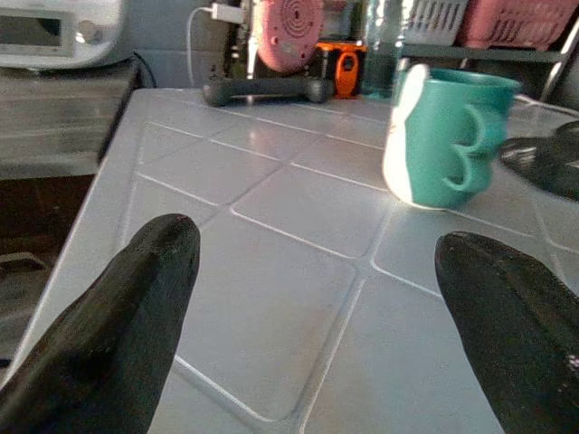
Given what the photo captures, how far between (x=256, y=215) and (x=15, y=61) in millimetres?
579

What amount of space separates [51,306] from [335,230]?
6.41 inches

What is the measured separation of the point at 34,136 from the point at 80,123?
2.06 inches

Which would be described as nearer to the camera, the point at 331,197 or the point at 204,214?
the point at 204,214

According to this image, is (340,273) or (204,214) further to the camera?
(204,214)

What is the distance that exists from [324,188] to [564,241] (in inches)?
6.86

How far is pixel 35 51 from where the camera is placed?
586 mm

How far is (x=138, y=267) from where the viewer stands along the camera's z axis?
7.0cm

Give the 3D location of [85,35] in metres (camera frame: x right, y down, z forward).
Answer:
(-0.344, -0.296, 0.600)

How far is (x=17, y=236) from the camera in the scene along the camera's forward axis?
37.1 cm

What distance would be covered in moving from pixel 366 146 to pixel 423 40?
1.473ft

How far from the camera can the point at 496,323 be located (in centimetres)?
7.4

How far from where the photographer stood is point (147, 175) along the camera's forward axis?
299 mm

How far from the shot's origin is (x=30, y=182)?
0.325m

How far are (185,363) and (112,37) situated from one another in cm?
65.0

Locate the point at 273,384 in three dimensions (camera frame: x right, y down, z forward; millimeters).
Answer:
(-8, 66, 141)

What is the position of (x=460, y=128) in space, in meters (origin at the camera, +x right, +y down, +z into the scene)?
(0.107, -0.055, 0.235)

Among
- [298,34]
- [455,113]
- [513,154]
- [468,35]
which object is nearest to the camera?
[513,154]

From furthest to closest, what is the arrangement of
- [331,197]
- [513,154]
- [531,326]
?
[331,197]
[513,154]
[531,326]

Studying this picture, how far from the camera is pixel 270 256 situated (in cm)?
21.5

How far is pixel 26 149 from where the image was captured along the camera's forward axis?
33.7 cm

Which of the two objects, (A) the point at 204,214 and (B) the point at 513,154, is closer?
(B) the point at 513,154

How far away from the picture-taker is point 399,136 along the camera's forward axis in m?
0.267
